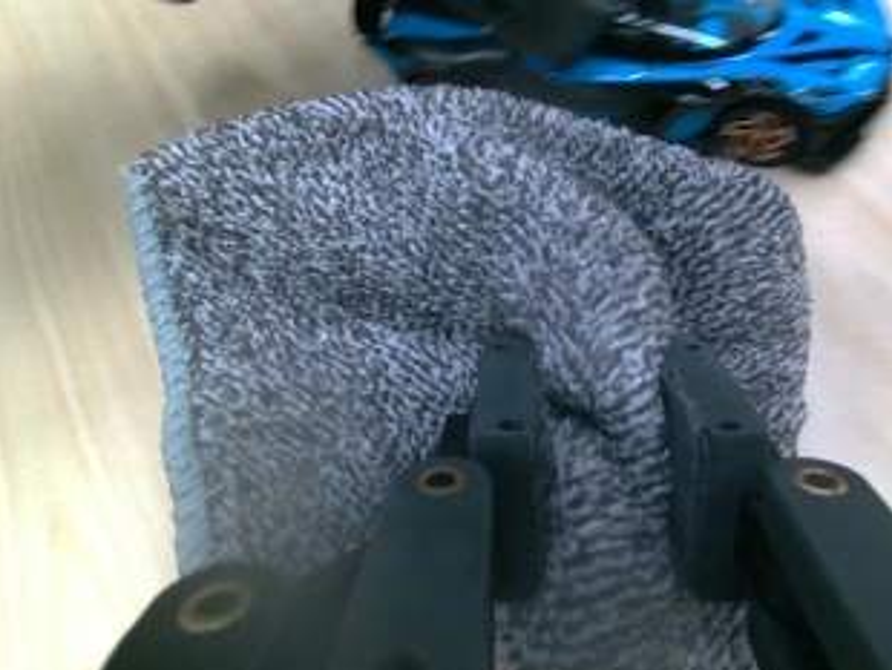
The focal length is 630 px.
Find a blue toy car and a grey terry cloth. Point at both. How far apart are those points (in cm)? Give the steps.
Blue toy car: pixel (743, 79), depth ~ 15.6 cm
Grey terry cloth: pixel (378, 225), depth ~ 8.8 cm
Gap across the image ~ 8.9 cm
Depth gap = 15.6 - 8.8 = 6.8 cm
Total distance = sqrt(gap across the image**2 + depth gap**2) = sqrt(8.9**2 + 6.8**2) = 11.2 cm
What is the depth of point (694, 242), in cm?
9.2
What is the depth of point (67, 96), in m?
0.239
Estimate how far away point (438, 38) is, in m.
0.175
